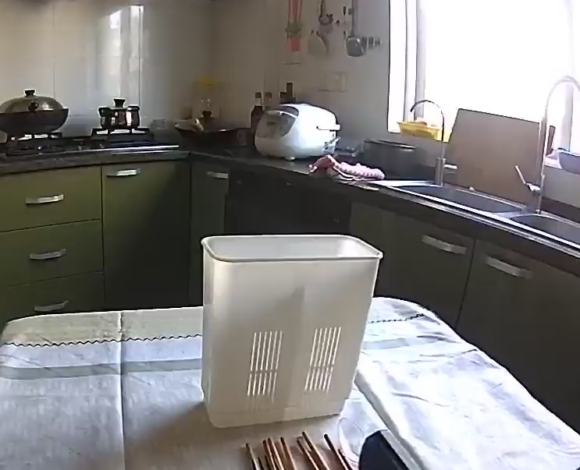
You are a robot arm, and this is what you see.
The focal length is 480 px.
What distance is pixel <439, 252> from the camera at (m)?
1.16

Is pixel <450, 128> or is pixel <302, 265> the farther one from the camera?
pixel <450, 128>

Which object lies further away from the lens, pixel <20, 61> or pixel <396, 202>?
pixel <20, 61>

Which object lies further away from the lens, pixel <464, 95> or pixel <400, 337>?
pixel <464, 95>

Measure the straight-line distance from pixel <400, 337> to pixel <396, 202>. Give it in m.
0.68

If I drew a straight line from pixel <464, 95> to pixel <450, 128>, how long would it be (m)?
0.15

